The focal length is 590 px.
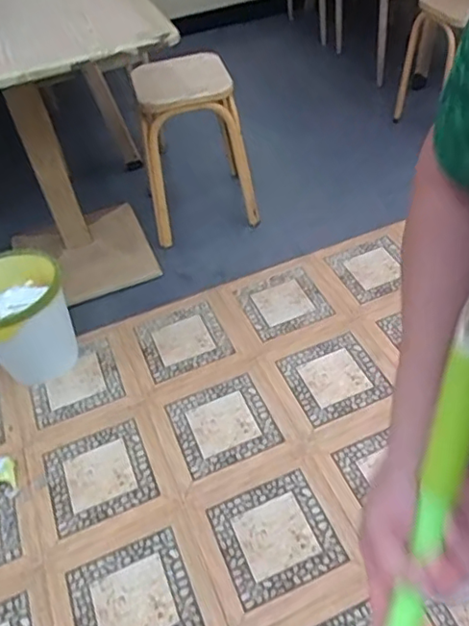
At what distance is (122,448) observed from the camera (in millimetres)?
1360

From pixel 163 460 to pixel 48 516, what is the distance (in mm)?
260

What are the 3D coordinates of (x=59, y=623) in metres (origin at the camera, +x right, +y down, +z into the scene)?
(-0.326, 0.578, 1.127)

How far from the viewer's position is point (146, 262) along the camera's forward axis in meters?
1.749

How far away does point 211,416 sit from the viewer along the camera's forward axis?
1.388 meters

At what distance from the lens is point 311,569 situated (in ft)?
3.716

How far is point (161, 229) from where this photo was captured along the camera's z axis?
1744 mm

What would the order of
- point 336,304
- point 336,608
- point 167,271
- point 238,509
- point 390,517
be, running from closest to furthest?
point 390,517 < point 336,608 < point 238,509 < point 336,304 < point 167,271

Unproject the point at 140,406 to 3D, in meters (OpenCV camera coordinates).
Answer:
(-0.224, 0.224, 1.436)

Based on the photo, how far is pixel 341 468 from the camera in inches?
50.03

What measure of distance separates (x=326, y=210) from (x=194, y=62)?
635 millimetres

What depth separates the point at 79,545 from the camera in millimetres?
1218

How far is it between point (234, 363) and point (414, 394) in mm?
1094

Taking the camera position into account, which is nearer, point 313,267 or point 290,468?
point 290,468

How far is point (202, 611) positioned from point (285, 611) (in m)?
0.155

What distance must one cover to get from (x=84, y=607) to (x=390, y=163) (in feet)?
5.420

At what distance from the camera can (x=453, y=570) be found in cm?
37.1

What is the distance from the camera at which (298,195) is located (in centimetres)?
190.3

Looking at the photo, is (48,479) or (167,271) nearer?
(48,479)

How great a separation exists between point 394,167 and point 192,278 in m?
0.859

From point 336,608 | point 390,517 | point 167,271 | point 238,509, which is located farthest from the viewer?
point 167,271

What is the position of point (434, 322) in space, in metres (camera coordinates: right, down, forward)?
(0.137, 0.007, 0.400)

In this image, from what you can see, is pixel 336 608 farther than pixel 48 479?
No
